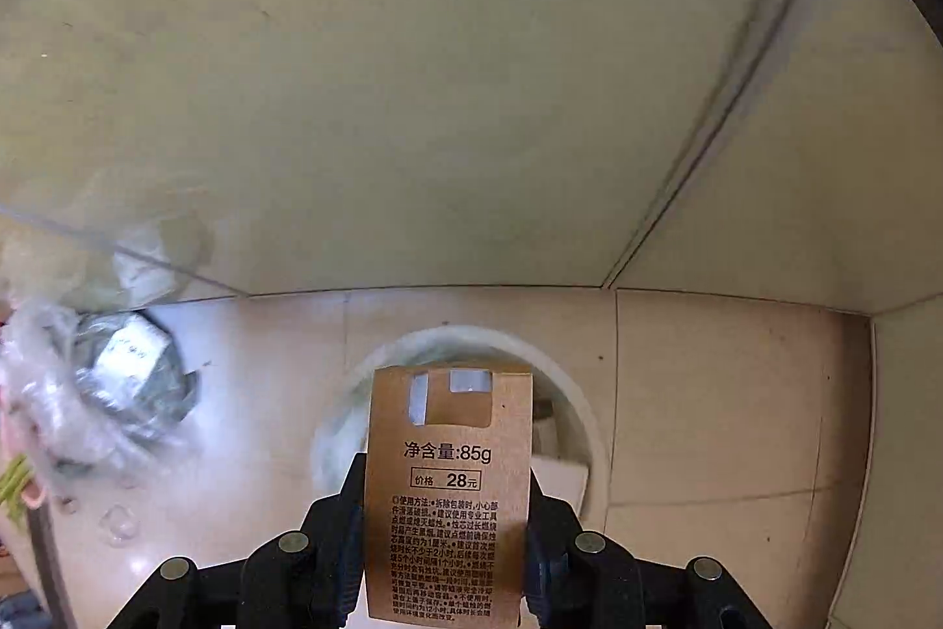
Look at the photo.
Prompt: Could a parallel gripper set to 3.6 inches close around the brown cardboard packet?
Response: Yes

